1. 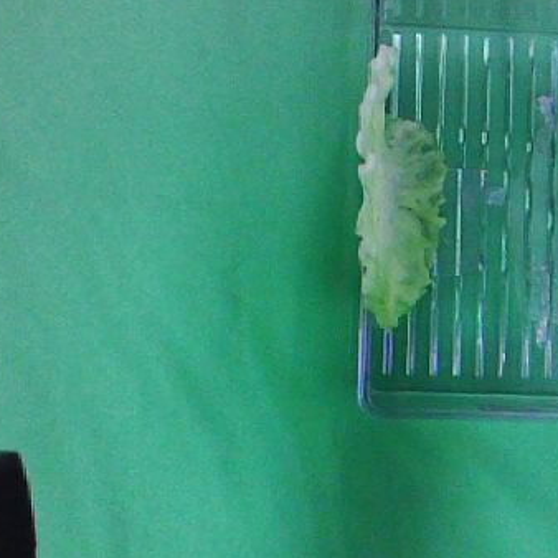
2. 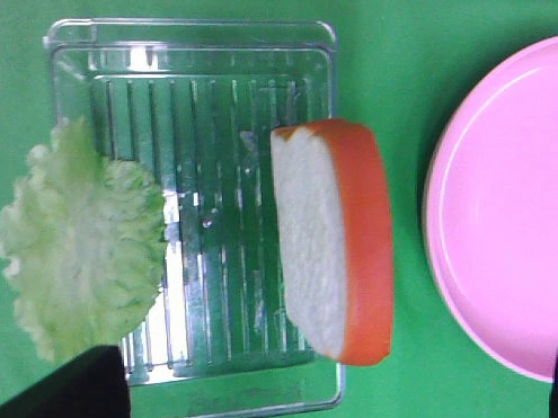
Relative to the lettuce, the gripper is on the right.
